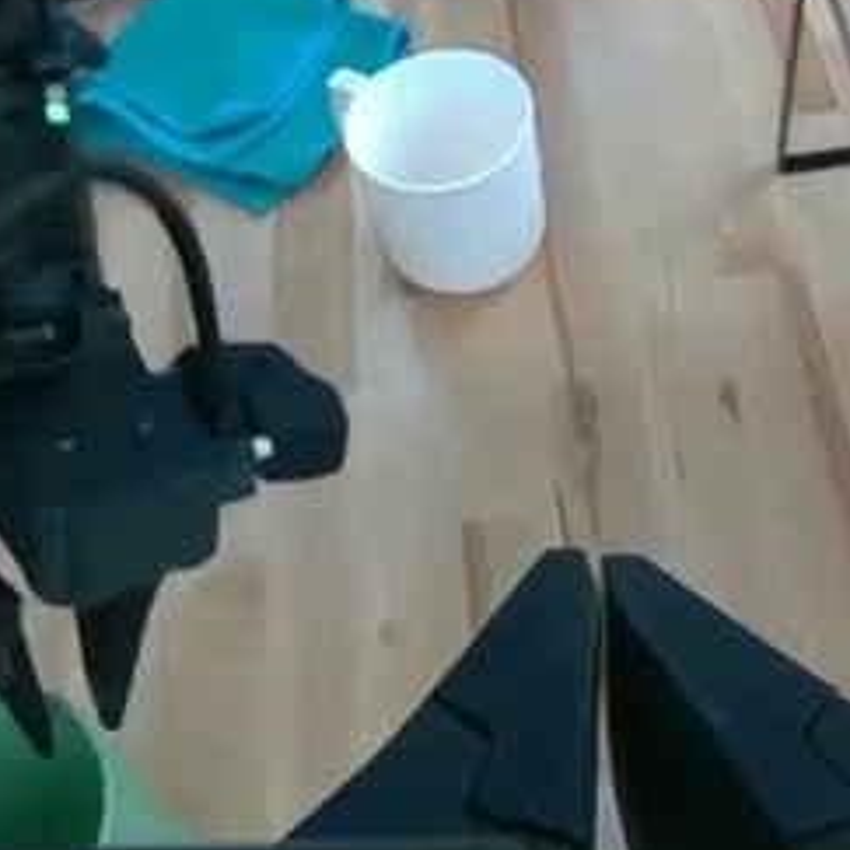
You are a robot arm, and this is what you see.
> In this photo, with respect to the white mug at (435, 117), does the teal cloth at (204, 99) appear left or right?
Left
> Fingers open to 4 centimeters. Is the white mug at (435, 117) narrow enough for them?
Nope
